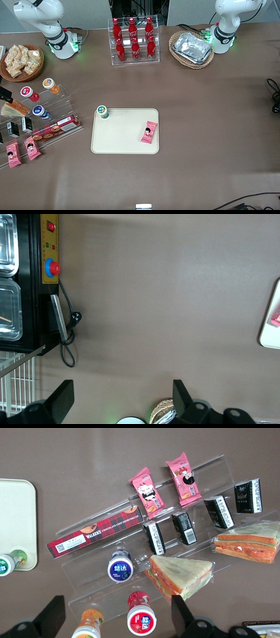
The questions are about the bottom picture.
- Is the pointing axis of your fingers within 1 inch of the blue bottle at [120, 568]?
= Nope.
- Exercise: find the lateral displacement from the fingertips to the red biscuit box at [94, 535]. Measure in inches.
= left 3.1
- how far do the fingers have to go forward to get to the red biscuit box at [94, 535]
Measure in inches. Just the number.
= 11.1
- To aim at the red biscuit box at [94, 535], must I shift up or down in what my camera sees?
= up
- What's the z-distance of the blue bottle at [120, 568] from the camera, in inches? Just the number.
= 15.1
